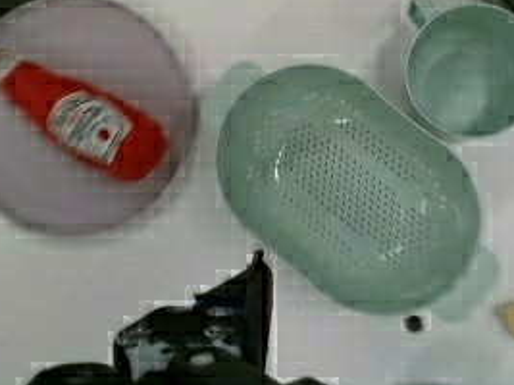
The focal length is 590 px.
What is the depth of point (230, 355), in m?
0.104
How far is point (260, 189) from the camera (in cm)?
54.6
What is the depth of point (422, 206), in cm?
56.0
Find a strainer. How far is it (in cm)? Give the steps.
Position in the image: (349, 189)
Opposite edges: (290, 261), (405, 116)
Span in pixels = sqrt((405 - 290)^2 + (261 - 116)^2) = 185 px
Actual span ≈ 17.0 cm
Depth = focal length * actual span / span in pixels = 590 * 17.0 / 185 = 54.2 cm
